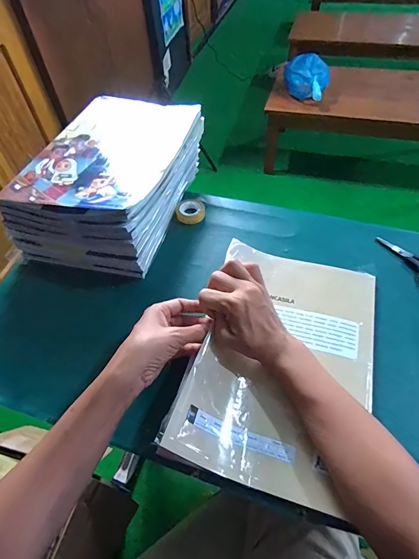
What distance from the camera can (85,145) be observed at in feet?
1.79

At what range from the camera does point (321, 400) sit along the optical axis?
33.3cm

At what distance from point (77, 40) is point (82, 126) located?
1.05 m

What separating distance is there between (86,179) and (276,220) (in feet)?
0.98

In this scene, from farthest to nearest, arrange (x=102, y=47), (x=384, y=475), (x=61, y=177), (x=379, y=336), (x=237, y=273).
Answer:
1. (x=102, y=47)
2. (x=61, y=177)
3. (x=379, y=336)
4. (x=237, y=273)
5. (x=384, y=475)

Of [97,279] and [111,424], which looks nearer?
[111,424]

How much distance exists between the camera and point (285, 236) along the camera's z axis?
0.54 m

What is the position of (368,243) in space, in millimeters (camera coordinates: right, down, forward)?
(240, -55, 513)

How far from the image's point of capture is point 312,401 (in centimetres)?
33.8

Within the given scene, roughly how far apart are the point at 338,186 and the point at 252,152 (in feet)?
1.55

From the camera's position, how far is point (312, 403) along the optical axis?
338mm

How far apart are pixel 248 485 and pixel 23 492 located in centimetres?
20.4

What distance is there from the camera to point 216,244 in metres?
0.54

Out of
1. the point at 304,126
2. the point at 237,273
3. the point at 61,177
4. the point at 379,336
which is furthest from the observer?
the point at 304,126

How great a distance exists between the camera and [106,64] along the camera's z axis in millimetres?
1444

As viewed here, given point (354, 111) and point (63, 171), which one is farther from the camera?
point (354, 111)

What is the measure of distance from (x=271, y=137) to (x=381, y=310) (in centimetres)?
147.0

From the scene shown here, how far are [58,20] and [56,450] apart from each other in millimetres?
1500

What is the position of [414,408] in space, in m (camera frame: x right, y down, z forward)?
(0.228, 0.143, 0.377)

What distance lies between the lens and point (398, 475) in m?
0.28

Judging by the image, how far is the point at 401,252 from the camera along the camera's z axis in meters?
0.50

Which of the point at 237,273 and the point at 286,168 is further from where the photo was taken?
the point at 286,168

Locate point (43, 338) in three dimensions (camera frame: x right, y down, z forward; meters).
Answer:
(-0.239, 0.084, 0.487)
